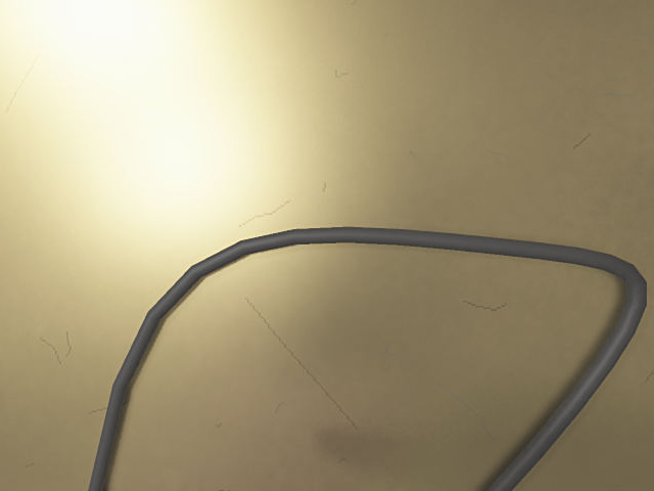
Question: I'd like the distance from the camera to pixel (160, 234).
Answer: Maybe 16.4cm.

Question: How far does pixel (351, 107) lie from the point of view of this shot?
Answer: The depth is 15.5cm.

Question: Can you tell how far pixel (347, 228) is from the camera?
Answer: Estimated at 15.6cm.

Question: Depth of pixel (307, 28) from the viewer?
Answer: Pixel (307, 28) sits about 15.3cm away.

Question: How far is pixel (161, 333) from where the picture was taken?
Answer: 16.9cm, roughly.

